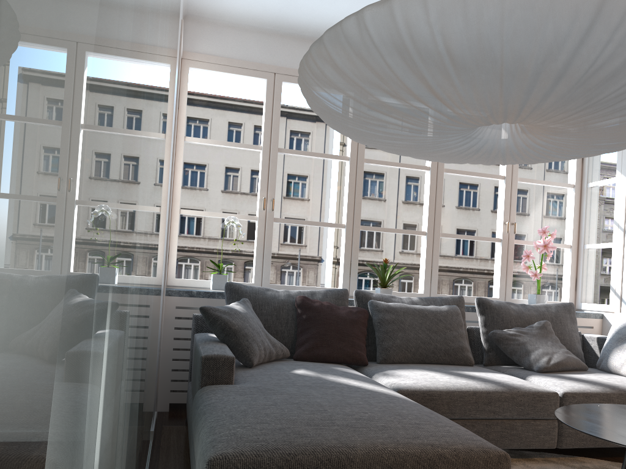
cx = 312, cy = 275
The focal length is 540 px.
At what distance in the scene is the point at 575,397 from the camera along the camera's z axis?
292cm

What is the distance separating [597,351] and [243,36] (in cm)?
348

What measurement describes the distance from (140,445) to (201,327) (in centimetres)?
171

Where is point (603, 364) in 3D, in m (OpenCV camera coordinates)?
(1.93, 0.59, 3.60)

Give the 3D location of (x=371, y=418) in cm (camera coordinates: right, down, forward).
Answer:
(21, 51, 190)

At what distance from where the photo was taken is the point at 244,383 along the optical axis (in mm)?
2456

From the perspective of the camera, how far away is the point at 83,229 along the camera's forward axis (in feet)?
1.47

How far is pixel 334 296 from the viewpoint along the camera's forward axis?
3557 mm

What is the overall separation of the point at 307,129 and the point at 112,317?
59615 mm

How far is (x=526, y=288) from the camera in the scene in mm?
49906

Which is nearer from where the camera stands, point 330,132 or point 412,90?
point 412,90

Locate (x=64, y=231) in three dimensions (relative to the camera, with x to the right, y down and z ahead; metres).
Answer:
(-0.17, -0.03, 0.38)

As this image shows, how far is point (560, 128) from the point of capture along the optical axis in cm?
174

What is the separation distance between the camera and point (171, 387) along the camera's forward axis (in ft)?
11.7

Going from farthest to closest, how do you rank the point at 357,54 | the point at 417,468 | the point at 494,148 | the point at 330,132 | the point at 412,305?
1. the point at 330,132
2. the point at 412,305
3. the point at 494,148
4. the point at 417,468
5. the point at 357,54

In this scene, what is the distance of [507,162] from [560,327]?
2.08 m

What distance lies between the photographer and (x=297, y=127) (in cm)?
5838

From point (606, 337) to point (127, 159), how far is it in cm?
398

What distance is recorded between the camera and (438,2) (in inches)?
51.2

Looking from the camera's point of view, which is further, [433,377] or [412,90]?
[433,377]

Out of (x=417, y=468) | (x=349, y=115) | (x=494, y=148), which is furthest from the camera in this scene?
(x=494, y=148)

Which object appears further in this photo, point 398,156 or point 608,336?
point 398,156

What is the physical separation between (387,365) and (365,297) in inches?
21.3
